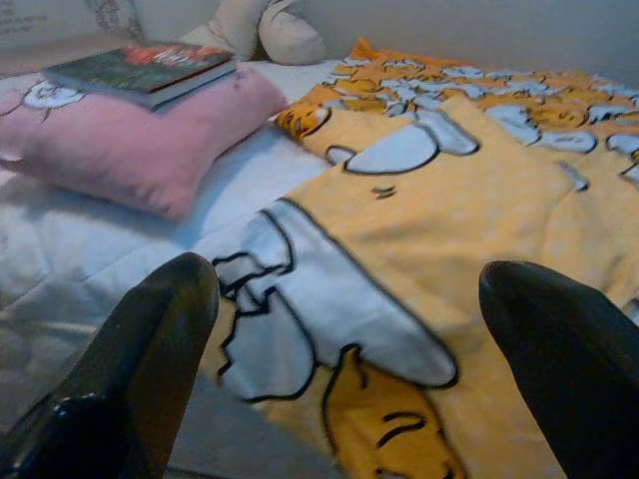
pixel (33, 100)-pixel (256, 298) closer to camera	Pixel (256, 298).
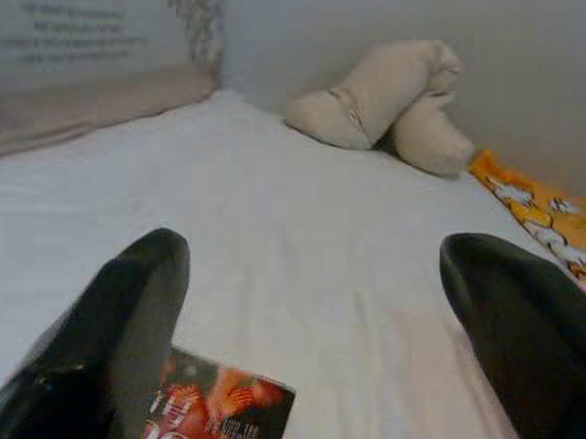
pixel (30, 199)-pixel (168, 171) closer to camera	Pixel (30, 199).
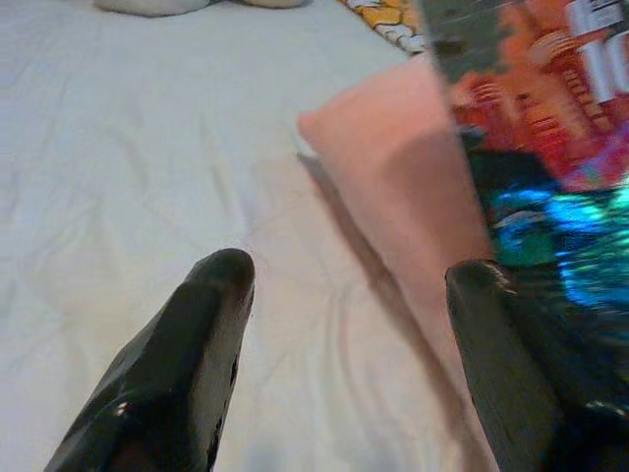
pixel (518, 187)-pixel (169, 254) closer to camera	Pixel (518, 187).
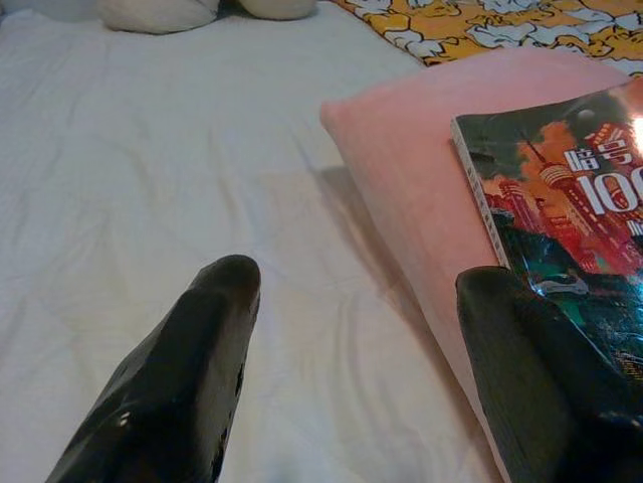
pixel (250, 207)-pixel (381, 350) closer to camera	Pixel (381, 350).
